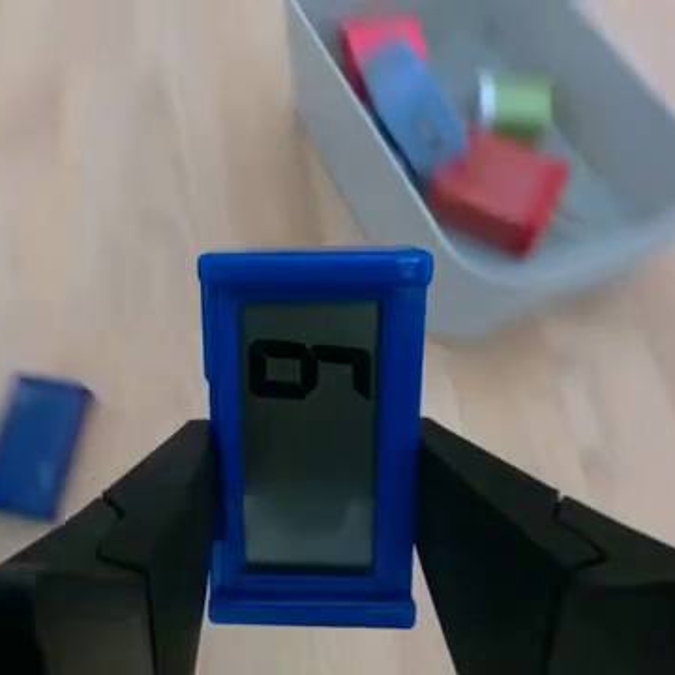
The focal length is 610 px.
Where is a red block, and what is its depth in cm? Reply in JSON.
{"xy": [497, 190], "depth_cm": 28.5}
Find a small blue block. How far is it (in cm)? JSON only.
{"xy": [47, 402], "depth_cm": 27.3}
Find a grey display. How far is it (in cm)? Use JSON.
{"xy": [310, 344], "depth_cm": 9.2}
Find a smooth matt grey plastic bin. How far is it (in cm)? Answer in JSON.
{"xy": [655, 169], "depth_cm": 28.2}
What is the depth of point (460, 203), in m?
0.290
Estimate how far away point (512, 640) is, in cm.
6.7
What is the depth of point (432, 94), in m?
0.295
